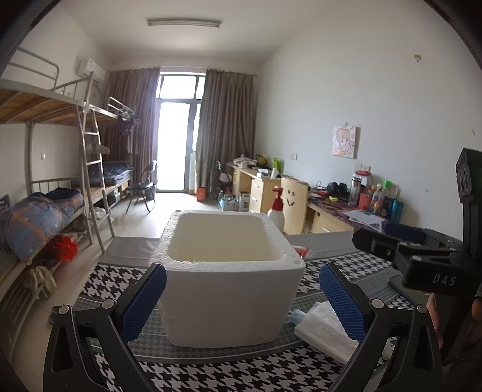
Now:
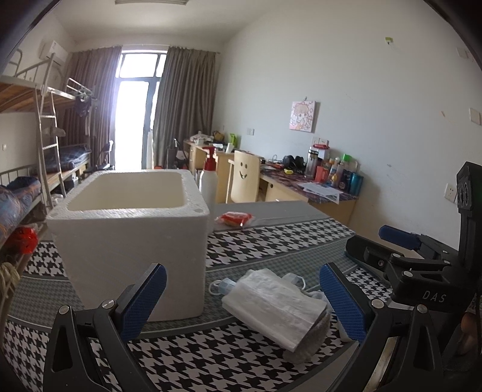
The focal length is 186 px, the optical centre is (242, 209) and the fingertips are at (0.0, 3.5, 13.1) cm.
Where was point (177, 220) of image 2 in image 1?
[282, 272]
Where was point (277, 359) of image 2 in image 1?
[334, 374]
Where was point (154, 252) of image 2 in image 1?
[257, 297]
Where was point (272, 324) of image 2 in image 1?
[336, 346]
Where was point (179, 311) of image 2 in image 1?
[257, 337]
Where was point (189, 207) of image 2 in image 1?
[289, 259]
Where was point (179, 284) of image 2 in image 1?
[266, 317]
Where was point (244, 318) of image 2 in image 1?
[314, 342]
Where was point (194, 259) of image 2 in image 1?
[286, 299]
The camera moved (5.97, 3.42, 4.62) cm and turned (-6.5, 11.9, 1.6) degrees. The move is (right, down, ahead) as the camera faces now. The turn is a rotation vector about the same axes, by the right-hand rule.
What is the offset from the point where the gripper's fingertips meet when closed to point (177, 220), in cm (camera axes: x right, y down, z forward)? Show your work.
In image 1: (282, 272)
Lens distortion: too large to triangulate
Depth ≈ 15.0 cm
Right of the camera ≈ -5.5 cm
Down from the camera ≈ 0.9 cm
Offset = (right, down, depth) − fingertips = (-5.5, 0.9, 15.0) − (0.0, 3.5, 13.1) = (-5.5, -2.6, 1.9) cm
Would the fingertips close on that exact spot? no
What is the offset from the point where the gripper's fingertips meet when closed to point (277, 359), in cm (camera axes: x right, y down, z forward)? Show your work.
In image 1: (334, 374)
Lens distortion: too large to triangulate
Depth ≈ 17.1 cm
Right of the camera ≈ 4.3 cm
Down from the camera ≈ 18.5 cm
Offset = (right, down, depth) − fingertips = (4.3, 18.5, 17.1) − (0.0, 3.5, 13.1) = (4.3, 15.0, 4.0) cm
Would the fingertips close on that exact spot? no
